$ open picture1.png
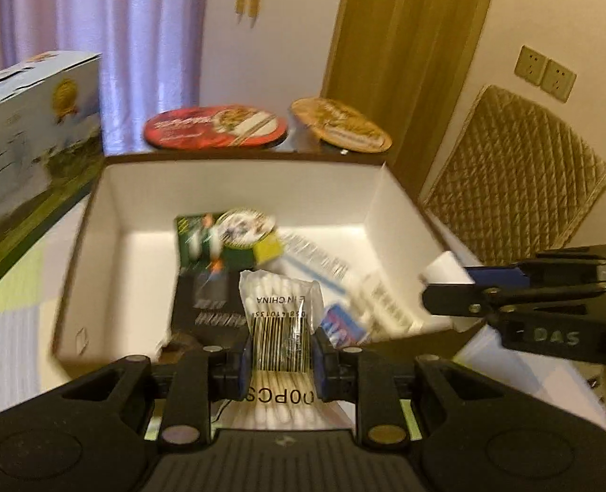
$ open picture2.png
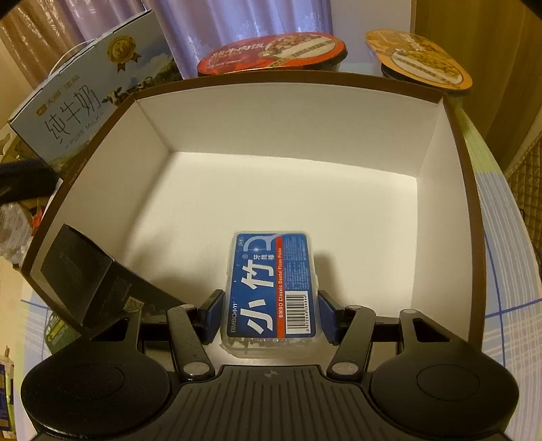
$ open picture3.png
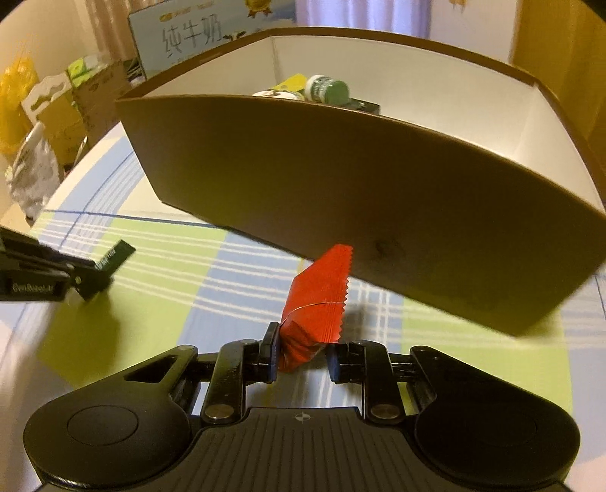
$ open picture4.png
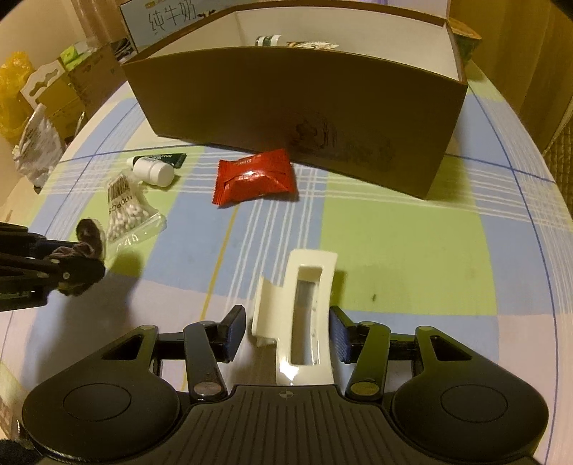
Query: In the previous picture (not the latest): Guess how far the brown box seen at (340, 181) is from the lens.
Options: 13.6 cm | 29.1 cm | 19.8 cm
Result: 13.6 cm
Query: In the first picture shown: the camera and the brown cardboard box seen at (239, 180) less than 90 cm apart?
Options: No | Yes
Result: Yes
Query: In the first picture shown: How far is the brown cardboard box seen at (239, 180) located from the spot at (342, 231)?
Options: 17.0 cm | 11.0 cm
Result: 17.0 cm
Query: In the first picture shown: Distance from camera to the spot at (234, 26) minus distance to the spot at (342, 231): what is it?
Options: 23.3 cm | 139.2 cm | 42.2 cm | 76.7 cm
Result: 42.2 cm
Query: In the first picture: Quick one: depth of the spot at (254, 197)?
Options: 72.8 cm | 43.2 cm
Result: 43.2 cm
